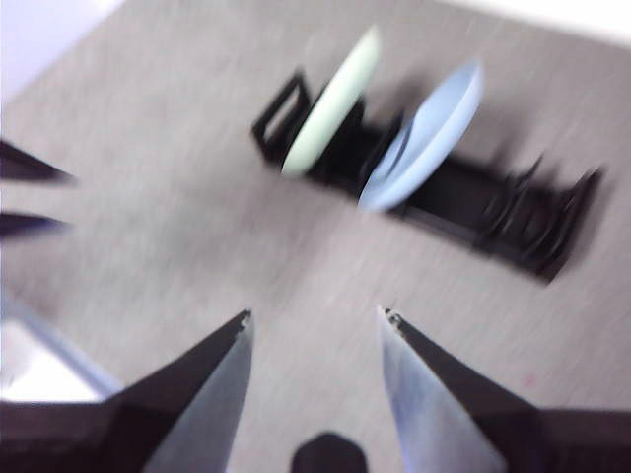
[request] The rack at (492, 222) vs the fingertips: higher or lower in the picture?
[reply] The rack at (492, 222) is higher in the picture.
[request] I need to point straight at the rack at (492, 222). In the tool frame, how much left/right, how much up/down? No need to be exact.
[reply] Move the gripper 0.20 meters to the right and 0.11 meters down.
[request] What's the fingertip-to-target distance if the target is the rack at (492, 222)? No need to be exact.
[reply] That's about 0.45 meters.
